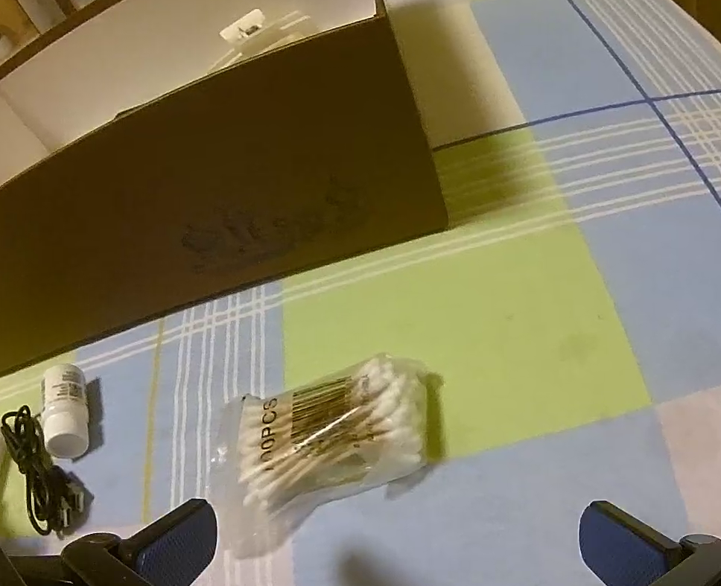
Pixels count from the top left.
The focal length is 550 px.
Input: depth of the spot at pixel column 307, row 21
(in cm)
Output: The depth is 39.3 cm.
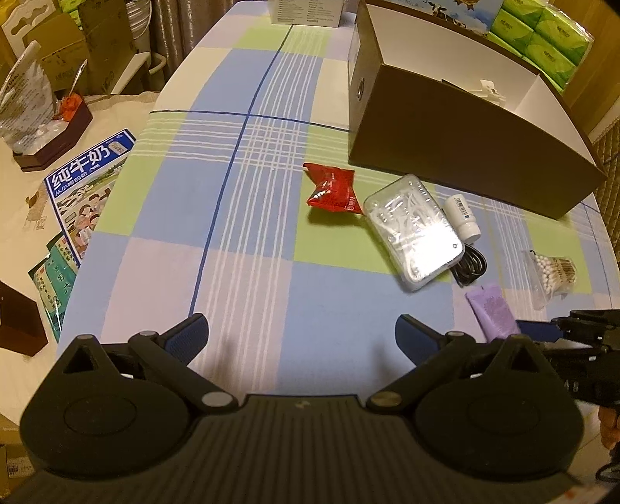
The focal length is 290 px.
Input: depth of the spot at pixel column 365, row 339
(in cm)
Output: The depth is 21.5 cm.
